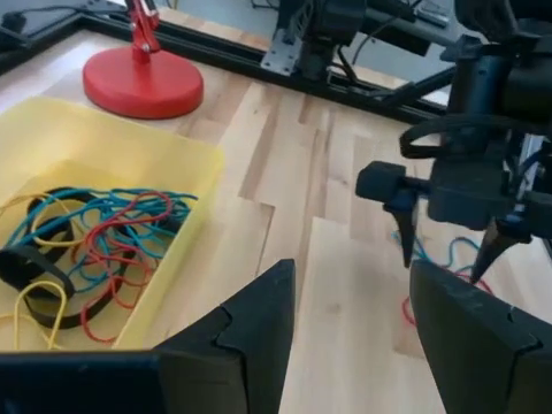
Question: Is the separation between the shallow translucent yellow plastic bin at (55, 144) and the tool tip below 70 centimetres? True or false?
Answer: true

